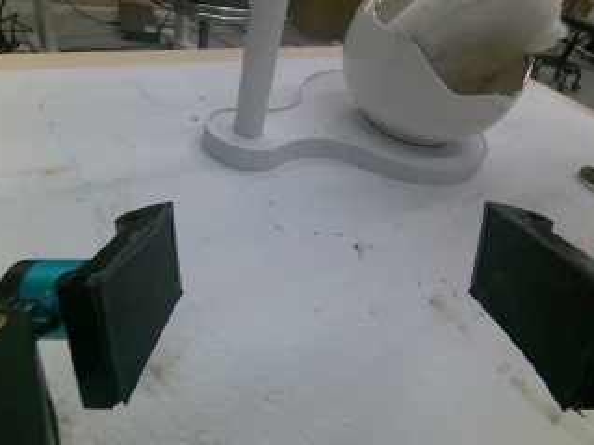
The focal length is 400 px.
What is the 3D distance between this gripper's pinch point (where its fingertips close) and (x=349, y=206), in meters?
0.152

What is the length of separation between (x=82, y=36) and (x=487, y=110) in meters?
2.170

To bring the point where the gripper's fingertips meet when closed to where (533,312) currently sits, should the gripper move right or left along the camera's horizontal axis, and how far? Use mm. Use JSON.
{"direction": "right", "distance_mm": 41}

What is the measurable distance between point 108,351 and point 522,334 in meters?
0.084

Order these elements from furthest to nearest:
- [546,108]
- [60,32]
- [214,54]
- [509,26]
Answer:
[60,32]
[546,108]
[214,54]
[509,26]

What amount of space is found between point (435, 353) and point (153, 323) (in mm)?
149

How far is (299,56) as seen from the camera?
42.4 cm

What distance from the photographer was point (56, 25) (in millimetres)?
1938

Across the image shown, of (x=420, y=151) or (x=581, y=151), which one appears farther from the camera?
(x=581, y=151)

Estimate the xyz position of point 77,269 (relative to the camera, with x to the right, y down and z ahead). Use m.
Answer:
(-0.039, 0.008, 0.071)

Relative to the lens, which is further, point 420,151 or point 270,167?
point 420,151

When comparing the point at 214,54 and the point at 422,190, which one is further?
the point at 214,54

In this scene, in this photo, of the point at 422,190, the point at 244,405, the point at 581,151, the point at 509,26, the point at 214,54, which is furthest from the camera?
the point at 581,151

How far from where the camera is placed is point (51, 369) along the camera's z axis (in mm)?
139

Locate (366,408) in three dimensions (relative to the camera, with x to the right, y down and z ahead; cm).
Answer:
(2.8, 7.6, 16.3)

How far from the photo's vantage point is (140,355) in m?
0.080

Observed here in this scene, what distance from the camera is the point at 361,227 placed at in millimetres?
249

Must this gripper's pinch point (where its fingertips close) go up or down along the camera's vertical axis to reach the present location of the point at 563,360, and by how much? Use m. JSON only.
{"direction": "down", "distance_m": 0.019}

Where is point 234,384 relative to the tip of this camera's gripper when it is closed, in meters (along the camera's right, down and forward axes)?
(-0.033, 0.056, 0.044)

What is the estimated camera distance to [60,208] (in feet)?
0.672

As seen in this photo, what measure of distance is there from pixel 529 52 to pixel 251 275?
0.248 metres

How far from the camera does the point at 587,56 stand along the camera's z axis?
3.567 meters

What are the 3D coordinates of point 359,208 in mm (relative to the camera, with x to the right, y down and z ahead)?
(40, -9, 263)

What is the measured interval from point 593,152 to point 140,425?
0.496m

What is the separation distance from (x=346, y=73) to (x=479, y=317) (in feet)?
0.643

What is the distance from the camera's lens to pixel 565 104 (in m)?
0.546

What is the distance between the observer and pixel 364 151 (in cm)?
29.5
